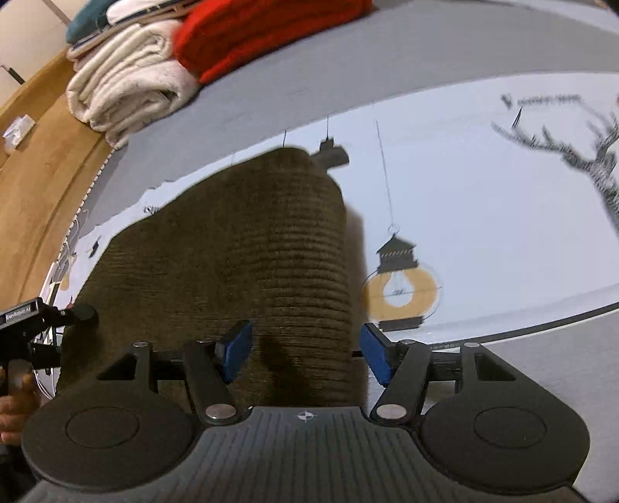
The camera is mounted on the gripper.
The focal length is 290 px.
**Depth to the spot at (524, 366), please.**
Approximately 16.0 cm.

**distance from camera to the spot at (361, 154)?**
Looks like 33.4 cm.

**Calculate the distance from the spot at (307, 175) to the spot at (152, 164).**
Around 67.1 cm, point to point.

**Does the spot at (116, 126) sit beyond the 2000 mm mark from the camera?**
no

